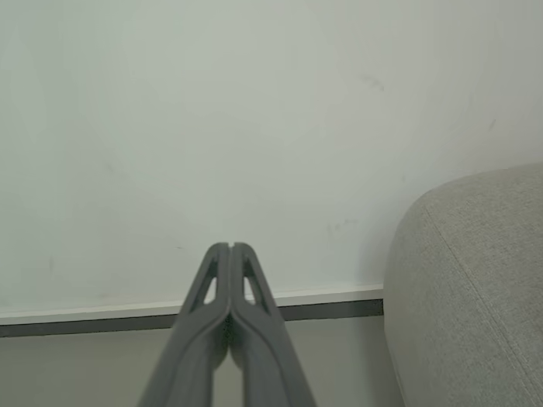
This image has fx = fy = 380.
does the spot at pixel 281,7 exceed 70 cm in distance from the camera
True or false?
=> False.
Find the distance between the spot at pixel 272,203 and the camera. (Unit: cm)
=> 64 cm.
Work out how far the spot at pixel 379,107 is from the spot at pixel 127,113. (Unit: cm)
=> 38 cm.
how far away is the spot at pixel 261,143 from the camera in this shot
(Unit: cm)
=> 59 cm.
